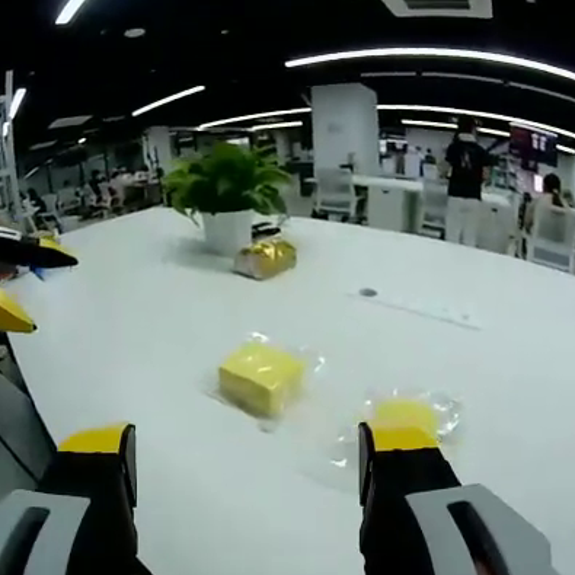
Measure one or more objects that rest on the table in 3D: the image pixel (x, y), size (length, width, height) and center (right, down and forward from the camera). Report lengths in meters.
yellow wrapped snack cake: [259, 379], [0.083, 0.077, 0.041], [-0.029, 0.117, 0.364] m

